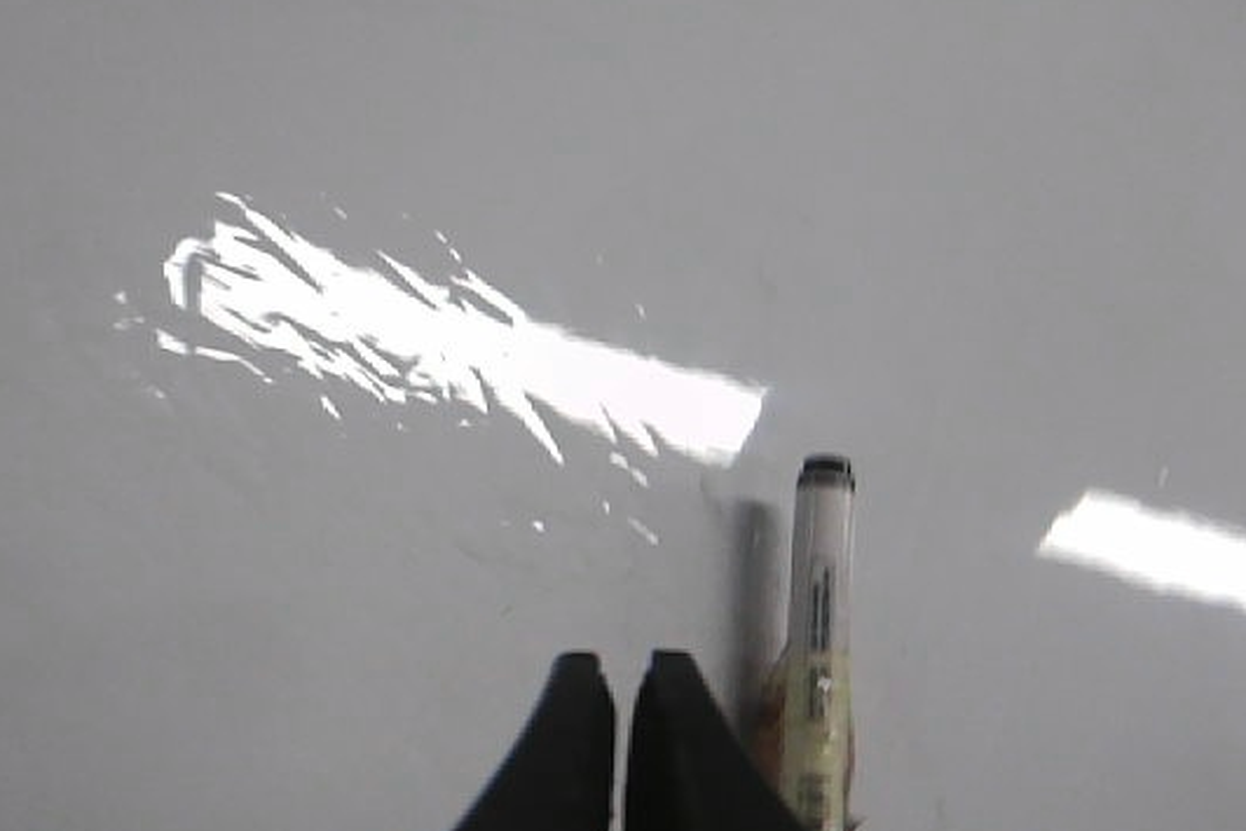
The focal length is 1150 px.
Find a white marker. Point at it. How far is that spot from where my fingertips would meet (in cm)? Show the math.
Where the fingertips would meet: pixel (625, 735), depth ≈ 11.6 cm
White marker: pixel (818, 658), depth ≈ 28.8 cm
Ahead = object depth − fingertip depth = 28.8 − 11.6 = 17.2 cm
Right of the fingertips ≈ 4.8 cm
Down from the fingertips ≈ 3.0 cm
Distance = √(ahead² + right² + down²) = √(17.2² + 4.8² + 3.0²) = 18.1 cm
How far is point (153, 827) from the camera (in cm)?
22.9
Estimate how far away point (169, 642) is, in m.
0.239
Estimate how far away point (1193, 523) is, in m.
0.393
